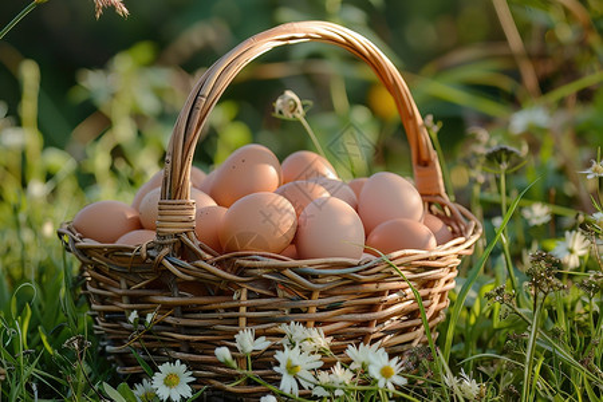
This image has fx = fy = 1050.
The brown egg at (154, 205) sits 30.3in from the camera.
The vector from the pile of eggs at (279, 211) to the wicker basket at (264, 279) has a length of 2.2in.
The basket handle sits 27.4in from the camera.
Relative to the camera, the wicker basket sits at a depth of 27.0in.
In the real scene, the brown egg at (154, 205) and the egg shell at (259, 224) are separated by 3.9in, point to point.
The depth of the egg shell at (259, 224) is 27.9in.
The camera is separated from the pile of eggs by 28.3in.
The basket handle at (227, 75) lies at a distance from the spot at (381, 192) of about 6.5in.
